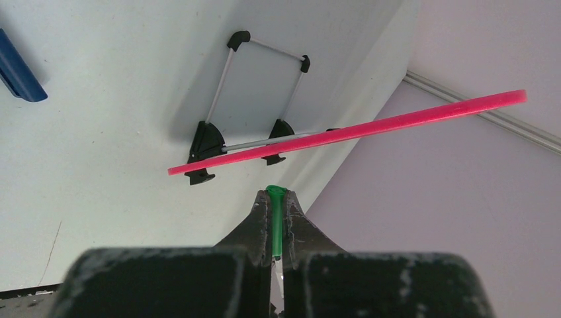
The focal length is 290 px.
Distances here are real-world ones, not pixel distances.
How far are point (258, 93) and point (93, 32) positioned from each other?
7.73 inches

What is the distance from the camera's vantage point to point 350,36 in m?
0.46

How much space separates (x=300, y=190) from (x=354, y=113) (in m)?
0.23

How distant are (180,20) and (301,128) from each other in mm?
317

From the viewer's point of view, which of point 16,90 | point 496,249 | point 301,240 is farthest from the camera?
point 496,249

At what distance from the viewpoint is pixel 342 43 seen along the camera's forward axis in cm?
45.2

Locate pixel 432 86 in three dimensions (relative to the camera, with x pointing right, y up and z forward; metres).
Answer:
(0.461, 0.225, 0.870)

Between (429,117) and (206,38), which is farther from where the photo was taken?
(206,38)

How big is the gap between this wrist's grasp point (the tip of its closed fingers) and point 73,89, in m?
0.16

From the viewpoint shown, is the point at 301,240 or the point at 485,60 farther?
the point at 485,60

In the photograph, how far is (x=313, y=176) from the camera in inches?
29.10

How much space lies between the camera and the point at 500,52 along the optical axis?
2.009 feet

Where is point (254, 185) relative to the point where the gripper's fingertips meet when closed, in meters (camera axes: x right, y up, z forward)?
(-0.048, -0.027, 0.349)

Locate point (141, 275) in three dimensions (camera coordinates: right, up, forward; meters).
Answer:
(-0.016, -0.013, 0.032)

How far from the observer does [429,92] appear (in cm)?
89.0

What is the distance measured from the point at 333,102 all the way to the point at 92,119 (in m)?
0.43

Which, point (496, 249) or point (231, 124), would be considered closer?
point (231, 124)

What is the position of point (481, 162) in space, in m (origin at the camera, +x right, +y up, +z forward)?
(0.560, -0.009, 0.793)

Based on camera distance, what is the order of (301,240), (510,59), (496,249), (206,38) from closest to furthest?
(301,240) < (206,38) < (510,59) < (496,249)

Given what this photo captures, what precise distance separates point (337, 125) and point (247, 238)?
604 mm

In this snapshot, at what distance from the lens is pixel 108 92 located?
212 mm

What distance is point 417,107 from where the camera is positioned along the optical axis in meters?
0.90

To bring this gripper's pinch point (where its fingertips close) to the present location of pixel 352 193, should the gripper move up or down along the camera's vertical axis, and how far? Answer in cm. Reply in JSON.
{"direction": "down", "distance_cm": 8.5}

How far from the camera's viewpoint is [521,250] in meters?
0.71

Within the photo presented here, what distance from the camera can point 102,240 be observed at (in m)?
0.29

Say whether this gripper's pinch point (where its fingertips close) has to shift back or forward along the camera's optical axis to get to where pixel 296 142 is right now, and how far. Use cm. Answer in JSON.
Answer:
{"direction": "forward", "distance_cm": 3.9}

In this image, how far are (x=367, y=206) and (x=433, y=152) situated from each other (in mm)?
252
